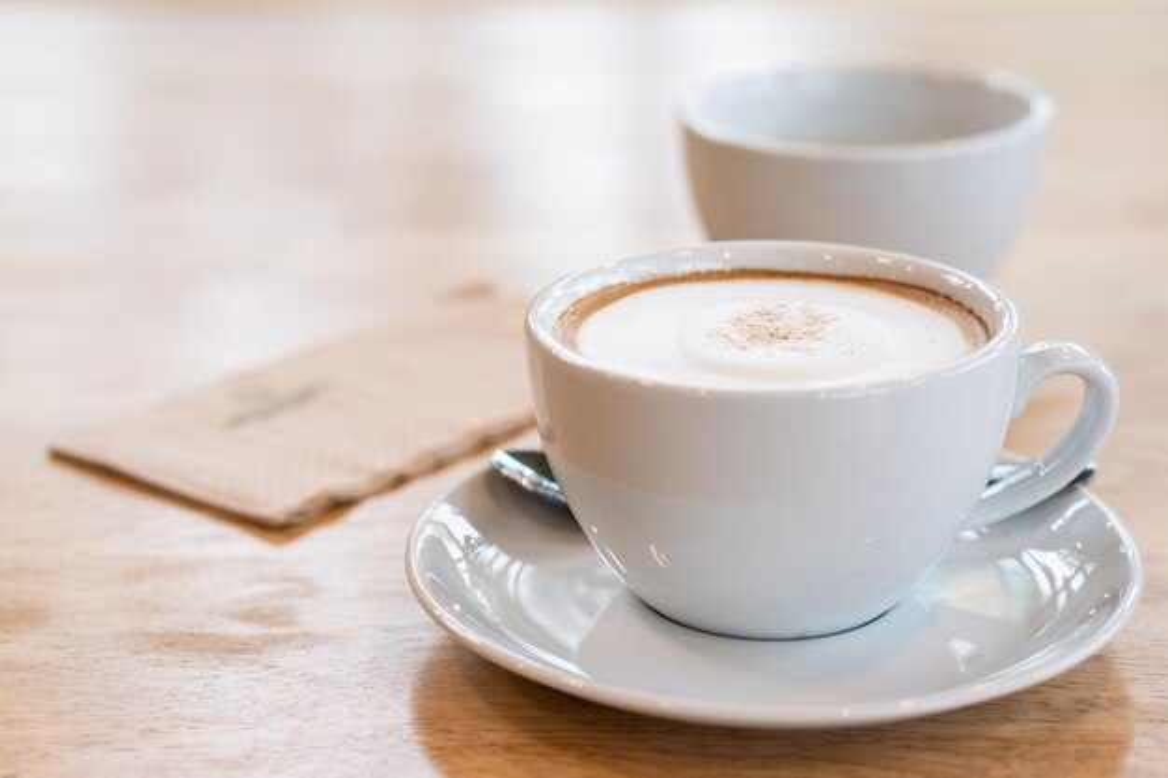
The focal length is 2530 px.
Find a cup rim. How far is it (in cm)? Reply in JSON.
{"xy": [775, 249], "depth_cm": 57.2}
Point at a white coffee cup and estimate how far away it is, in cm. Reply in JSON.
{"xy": [795, 454], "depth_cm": 48.8}
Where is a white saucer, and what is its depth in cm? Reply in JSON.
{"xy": [777, 683], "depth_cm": 49.9}
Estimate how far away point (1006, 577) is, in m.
0.540
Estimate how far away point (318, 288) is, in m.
0.775
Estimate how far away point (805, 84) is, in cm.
76.1
